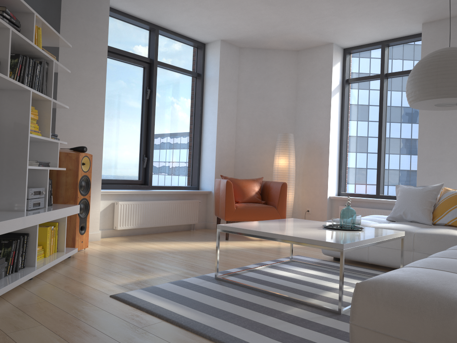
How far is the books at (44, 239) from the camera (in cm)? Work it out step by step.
Edge pixels: (45, 226), (44, 257)
True size ~ 26.9 cm
Apparent size = sqrt((45 - 44)**2 + (257 - 226)**2) = 31 px
Focal length ~ 400 px
Depth = focal length * true size / apparent size = 400 * 26.9 / 31 = 347.1 cm
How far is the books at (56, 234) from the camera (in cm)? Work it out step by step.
Edge pixels: (44, 222), (56, 252)
True size ~ 28.9 cm
Apparent size = sqrt((56 - 44)**2 + (252 - 222)**2) = 32 px
Depth = focal length * true size / apparent size = 400 * 28.9 / 32 = 361.2 cm
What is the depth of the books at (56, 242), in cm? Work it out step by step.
Edge pixels: (49, 221), (56, 252)
True size ~ 28.6 cm
Apparent size = sqrt((56 - 49)**2 + (252 - 221)**2) = 32 px
Depth = focal length * true size / apparent size = 400 * 28.6 / 32 = 357.5 cm
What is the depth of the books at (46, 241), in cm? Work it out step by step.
Edge pixels: (45, 226), (44, 257)
True size ~ 27.8 cm
Apparent size = sqrt((45 - 44)**2 + (257 - 226)**2) = 31 px
Depth = focal length * true size / apparent size = 400 * 27.8 / 31 = 358.7 cm
